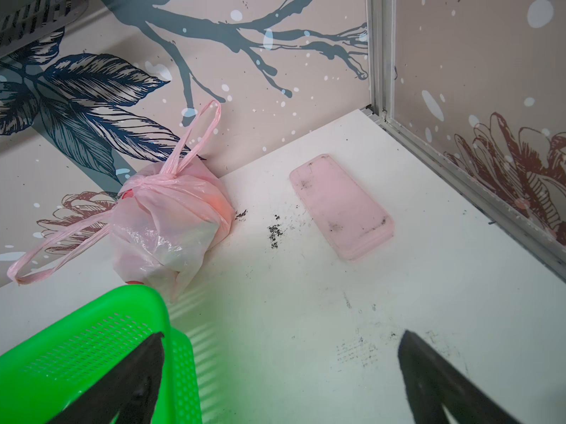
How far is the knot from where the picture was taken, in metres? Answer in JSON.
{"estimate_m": 0.402}
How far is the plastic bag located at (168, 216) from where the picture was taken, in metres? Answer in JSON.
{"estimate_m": 0.358}
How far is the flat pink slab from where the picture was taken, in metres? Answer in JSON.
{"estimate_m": 0.372}
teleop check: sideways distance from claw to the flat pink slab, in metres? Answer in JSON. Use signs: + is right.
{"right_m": 0.096}
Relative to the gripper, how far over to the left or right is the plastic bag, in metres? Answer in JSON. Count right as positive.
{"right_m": -0.168}
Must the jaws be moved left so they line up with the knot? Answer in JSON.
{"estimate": true}
